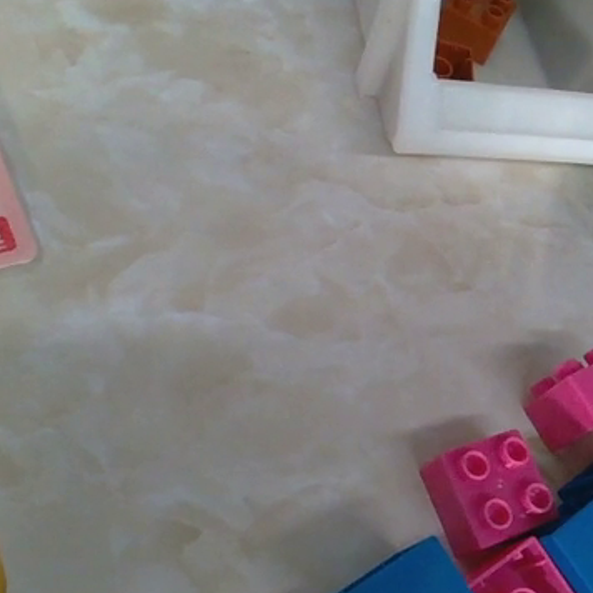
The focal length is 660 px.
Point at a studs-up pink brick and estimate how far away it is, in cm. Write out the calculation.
Pixel: (490, 495)
Opposite edges: (438, 513), (538, 471)
Apparent size = √((538 - 438)² + (513 - 471)²) = 108 px
Physical size ≈ 3.5 cm
Depth = focal length × physical size / apparent size = 660 × 3.5 / 108 = 21.4 cm
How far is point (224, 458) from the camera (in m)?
0.214
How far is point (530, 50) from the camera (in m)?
0.352
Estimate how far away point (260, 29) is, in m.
0.314
